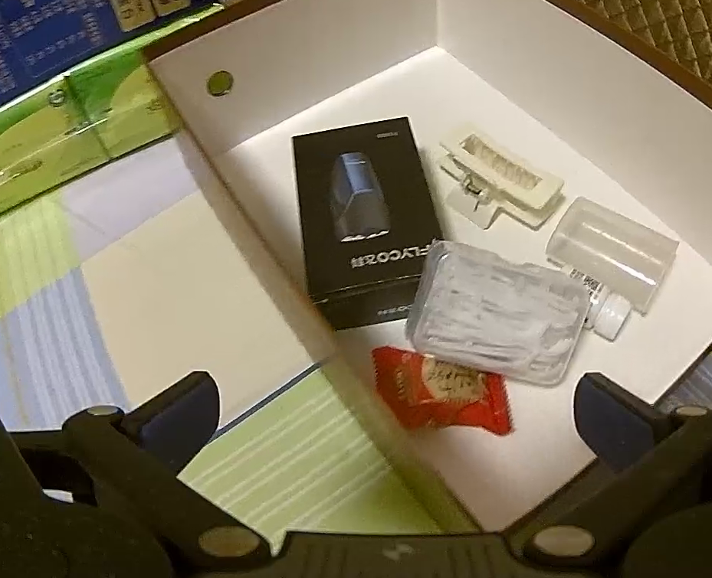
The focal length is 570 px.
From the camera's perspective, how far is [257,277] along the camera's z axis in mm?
372

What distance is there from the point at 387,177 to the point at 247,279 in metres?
0.114

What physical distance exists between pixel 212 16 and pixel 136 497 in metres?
0.347

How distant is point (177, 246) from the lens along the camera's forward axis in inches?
15.55

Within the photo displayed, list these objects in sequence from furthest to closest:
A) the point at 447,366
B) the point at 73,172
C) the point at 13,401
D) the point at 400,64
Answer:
1. the point at 400,64
2. the point at 73,172
3. the point at 13,401
4. the point at 447,366

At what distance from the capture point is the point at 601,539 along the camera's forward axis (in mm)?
61

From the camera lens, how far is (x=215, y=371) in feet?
1.121

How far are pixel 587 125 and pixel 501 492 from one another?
0.256 meters

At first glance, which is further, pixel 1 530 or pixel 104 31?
pixel 104 31

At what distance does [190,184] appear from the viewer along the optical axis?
0.426m

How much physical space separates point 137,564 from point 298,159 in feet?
1.064

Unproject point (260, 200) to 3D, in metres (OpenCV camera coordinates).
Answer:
(-0.069, -0.063, 0.404)

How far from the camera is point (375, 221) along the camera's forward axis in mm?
326

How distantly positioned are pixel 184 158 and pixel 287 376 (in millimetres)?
192

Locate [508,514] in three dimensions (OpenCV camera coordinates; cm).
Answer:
(7.7, 11.9, 27.5)

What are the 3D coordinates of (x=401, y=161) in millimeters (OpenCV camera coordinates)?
(28, -79, 349)

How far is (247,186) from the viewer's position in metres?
0.412

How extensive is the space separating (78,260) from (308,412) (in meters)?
0.218

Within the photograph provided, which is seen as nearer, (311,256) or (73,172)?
(311,256)

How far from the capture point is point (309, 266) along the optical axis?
31.5cm

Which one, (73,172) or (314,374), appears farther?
(73,172)

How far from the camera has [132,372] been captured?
13.62 inches

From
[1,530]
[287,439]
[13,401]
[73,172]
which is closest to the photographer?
[1,530]
